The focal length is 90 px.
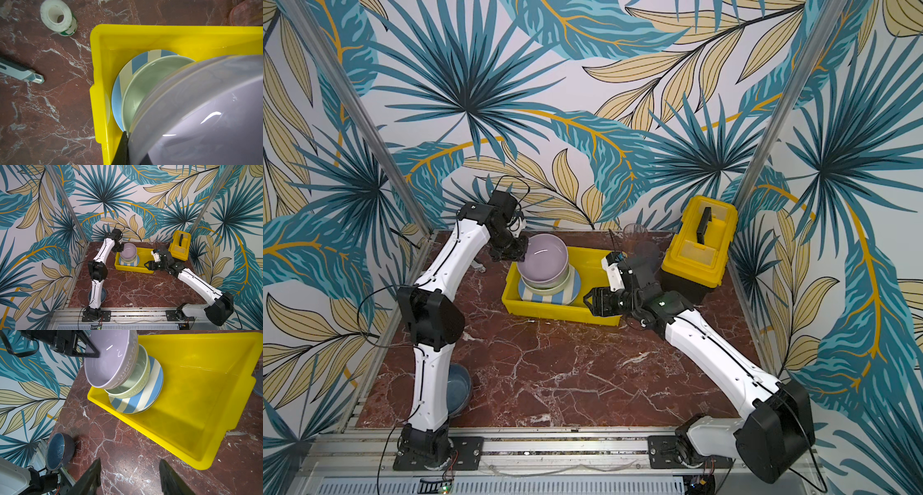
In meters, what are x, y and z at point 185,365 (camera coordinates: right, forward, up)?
(0.178, 0.288, 0.131)

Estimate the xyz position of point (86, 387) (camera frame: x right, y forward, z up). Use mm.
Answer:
(-235, 518, 122)

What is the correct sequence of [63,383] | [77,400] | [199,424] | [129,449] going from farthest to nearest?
[63,383] > [77,400] > [129,449] > [199,424]

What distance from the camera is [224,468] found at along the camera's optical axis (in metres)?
0.205

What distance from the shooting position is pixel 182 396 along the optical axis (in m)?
0.276

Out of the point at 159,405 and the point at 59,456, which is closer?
the point at 159,405

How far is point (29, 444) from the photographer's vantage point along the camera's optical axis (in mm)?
562

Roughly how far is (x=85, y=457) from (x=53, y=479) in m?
0.166

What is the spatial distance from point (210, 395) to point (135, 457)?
0.269 metres

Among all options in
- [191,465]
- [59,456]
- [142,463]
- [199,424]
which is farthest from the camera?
[59,456]

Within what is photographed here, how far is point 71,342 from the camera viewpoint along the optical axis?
20.1 centimetres

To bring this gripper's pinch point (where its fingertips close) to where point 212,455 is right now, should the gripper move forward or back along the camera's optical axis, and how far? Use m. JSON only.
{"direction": "forward", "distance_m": 0.053}

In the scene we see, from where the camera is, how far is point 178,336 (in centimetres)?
22.7

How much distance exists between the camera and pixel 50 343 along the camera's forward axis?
0.620ft

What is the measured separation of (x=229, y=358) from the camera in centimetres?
20.7

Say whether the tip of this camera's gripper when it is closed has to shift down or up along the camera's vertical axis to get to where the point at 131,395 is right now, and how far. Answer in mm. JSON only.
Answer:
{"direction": "up", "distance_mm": 90}

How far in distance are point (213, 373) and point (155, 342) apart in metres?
0.179

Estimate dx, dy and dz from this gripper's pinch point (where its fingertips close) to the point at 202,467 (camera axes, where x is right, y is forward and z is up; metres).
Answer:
(0.120, 0.055, -0.036)

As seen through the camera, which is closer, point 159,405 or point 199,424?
point 199,424

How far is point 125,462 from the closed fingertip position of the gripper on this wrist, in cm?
24.3

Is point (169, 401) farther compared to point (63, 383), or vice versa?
point (63, 383)

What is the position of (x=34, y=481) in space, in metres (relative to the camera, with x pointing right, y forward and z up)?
(-0.338, 0.330, -0.239)

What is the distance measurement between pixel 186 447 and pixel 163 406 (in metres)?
0.121

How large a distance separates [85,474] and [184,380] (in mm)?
323

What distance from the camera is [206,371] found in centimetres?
26.3

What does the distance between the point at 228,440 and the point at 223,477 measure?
0.075 metres

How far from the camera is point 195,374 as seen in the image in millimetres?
274
